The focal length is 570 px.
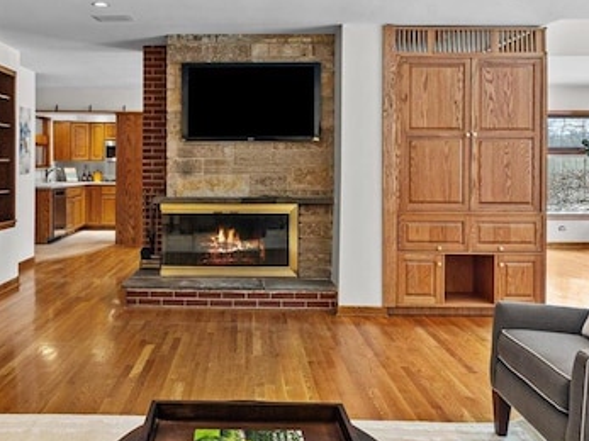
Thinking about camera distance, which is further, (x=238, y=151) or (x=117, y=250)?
(x=117, y=250)

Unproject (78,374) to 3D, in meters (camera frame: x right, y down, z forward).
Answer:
(-1.28, 0.90, 3.38)

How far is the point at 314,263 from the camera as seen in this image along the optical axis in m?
5.44

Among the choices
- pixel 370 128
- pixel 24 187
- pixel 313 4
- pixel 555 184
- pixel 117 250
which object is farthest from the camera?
pixel 555 184

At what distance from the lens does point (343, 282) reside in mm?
5002

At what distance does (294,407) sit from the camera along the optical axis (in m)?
1.87

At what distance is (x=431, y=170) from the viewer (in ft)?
16.4

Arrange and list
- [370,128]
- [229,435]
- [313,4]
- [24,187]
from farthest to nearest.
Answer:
[24,187] → [370,128] → [313,4] → [229,435]

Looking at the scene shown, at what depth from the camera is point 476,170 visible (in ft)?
16.5

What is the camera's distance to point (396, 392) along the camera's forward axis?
3.36 m

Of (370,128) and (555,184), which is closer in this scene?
(370,128)

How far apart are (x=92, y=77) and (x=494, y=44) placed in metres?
5.21

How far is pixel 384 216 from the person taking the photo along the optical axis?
4.96m

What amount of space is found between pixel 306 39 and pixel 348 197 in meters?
1.54

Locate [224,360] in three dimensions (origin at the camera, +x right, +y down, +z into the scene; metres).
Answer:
(-0.45, 0.88, 3.71)

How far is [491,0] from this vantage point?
4140 millimetres

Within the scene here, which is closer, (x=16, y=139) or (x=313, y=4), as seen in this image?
(x=313, y=4)

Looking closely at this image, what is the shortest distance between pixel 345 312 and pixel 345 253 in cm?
50

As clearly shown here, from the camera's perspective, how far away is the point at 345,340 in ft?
14.1

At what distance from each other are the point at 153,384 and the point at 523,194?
11.5 feet

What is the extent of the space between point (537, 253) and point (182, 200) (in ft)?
10.2

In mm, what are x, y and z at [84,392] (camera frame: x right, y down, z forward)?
(-1145, 928, 3119)

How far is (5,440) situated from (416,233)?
3.50 m
